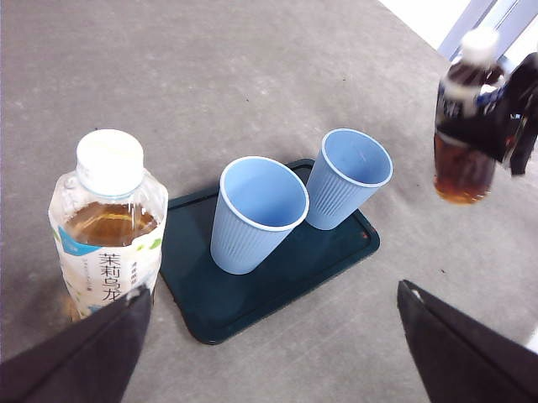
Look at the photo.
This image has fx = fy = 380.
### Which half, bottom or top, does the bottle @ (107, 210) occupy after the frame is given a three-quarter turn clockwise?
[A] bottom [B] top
A

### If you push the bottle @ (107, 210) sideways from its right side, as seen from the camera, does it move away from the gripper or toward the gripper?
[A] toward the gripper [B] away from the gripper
B

